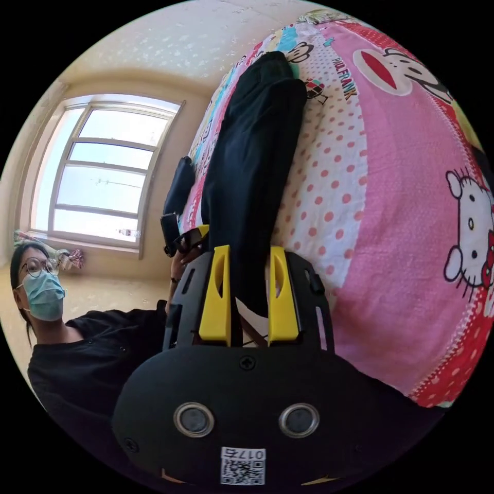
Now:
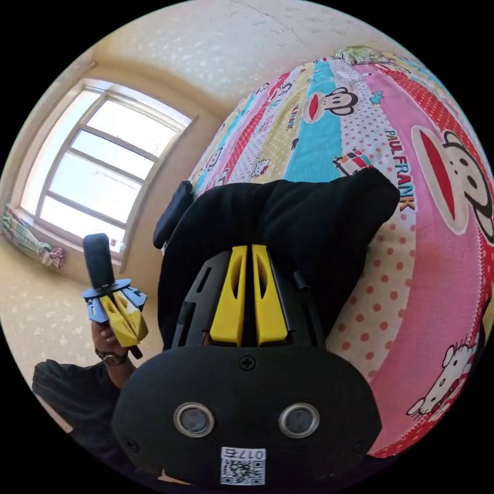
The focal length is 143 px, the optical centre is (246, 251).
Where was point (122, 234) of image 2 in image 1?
[136, 223]
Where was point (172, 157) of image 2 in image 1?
[169, 143]
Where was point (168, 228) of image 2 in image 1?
[174, 199]
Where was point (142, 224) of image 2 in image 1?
[152, 210]
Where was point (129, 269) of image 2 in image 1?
[147, 254]
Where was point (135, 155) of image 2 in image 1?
[133, 150]
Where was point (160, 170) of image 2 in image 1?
[160, 157]
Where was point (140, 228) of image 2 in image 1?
[151, 213]
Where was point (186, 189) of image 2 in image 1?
[185, 162]
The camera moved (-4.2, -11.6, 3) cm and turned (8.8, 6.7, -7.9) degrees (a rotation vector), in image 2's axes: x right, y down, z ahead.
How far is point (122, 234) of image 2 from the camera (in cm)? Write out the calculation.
Match in image 1: (136, 223)
Lens distortion: too large to triangulate
Depth by eye ≈ 121.2 cm
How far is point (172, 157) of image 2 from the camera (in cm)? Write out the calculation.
Match in image 1: (169, 143)
Lens distortion: too large to triangulate
Depth by eye ≈ 120.8 cm
